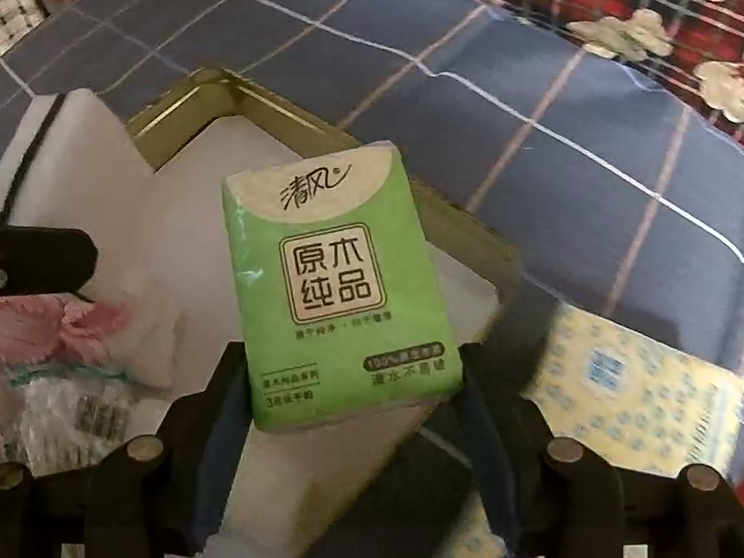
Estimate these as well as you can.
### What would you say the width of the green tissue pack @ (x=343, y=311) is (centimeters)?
Approx. 4.6 centimeters

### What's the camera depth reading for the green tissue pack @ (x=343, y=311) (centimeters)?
Approx. 10.9 centimeters

